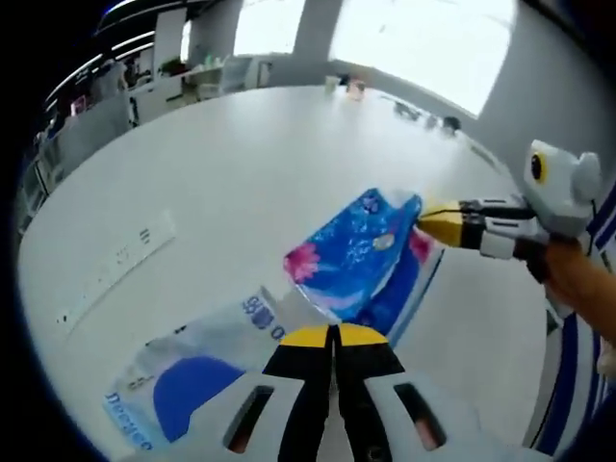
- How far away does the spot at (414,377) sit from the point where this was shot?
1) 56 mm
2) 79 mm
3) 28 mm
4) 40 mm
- 1)
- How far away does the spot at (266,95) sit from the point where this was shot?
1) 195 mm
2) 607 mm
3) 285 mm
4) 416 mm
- 2)
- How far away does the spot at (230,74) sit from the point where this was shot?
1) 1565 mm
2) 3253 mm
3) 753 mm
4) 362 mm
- 1)
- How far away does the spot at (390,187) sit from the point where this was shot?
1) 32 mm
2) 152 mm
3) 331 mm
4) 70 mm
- 3)
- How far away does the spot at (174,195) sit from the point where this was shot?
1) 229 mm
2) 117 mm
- 1)
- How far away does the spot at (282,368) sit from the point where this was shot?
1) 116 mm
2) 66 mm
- 2)
